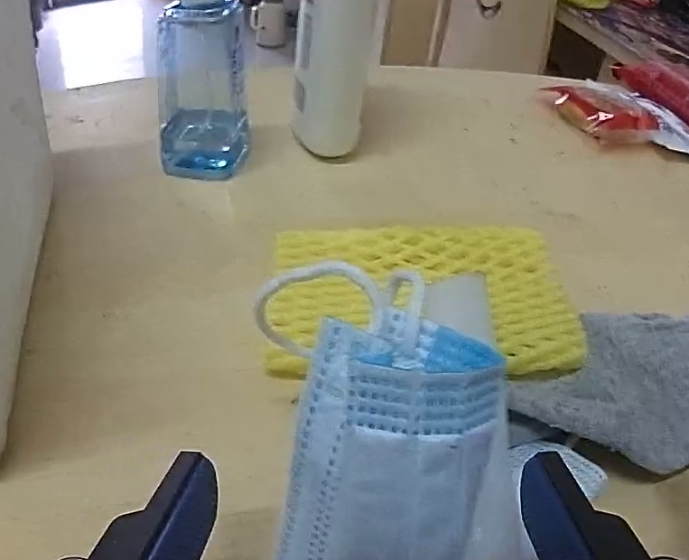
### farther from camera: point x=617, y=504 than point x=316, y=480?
Yes.

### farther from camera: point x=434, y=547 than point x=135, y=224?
No.

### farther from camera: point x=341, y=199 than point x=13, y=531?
Yes.

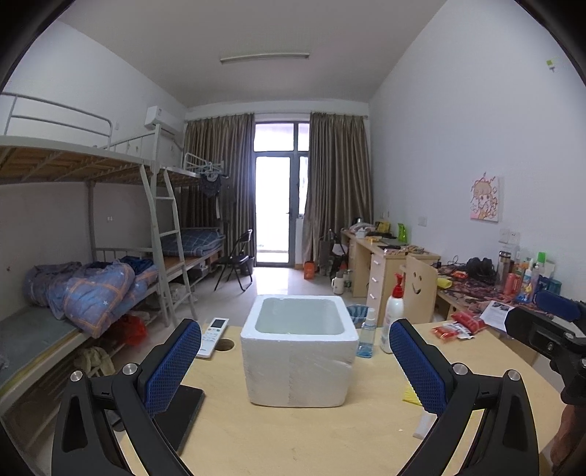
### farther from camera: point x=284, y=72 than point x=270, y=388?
Yes.

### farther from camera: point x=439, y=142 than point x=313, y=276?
No.

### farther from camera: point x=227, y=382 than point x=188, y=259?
No.

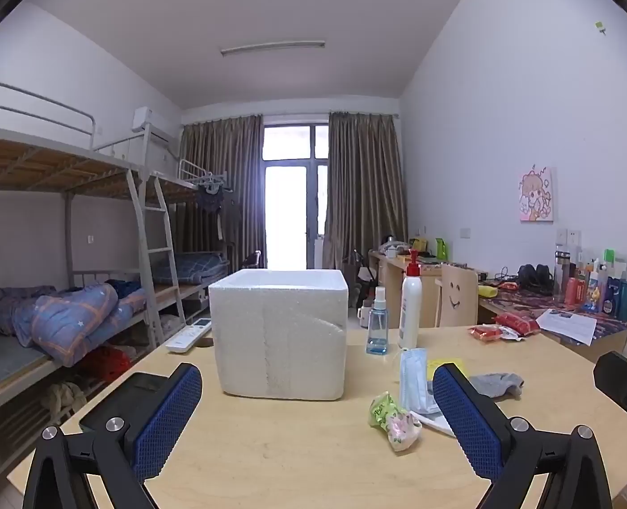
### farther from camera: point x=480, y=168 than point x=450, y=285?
Yes.

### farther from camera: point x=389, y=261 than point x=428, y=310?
Yes.

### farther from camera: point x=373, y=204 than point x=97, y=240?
Yes.

